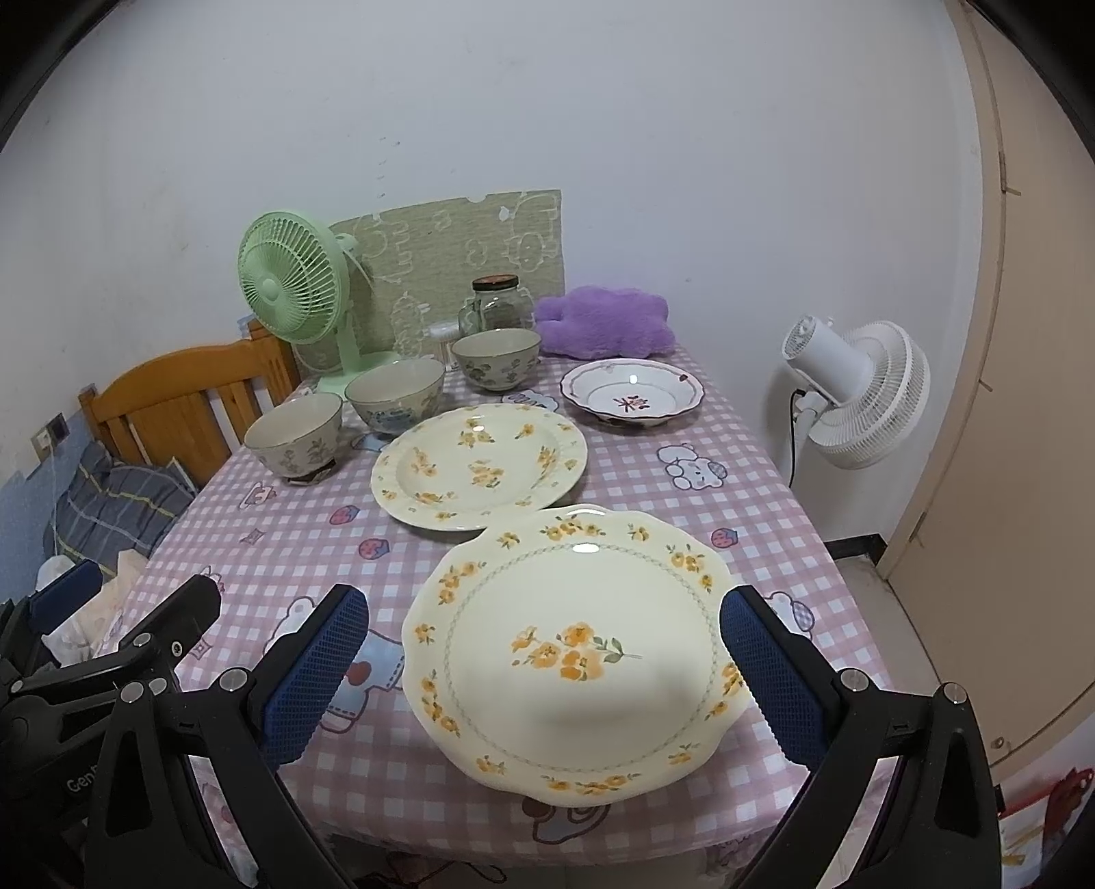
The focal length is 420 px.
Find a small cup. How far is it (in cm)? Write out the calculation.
Pixel: (496, 359)
Opposite edges: (457, 359), (536, 359)
Size in pixels = 536 - 457 = 79 px
True size ≈ 10.2 cm
Distance = focal length · true size / size in pixels = 420 · 10.2 / 79 = 54.2 cm
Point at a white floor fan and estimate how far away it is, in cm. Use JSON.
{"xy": [868, 377], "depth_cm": 54.2}
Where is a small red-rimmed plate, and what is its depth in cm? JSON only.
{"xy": [621, 390], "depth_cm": 54.8}
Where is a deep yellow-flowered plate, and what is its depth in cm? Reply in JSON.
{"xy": [572, 671], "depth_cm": 23.9}
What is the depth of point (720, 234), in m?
0.622
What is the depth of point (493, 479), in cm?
40.5
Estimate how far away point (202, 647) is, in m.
0.246
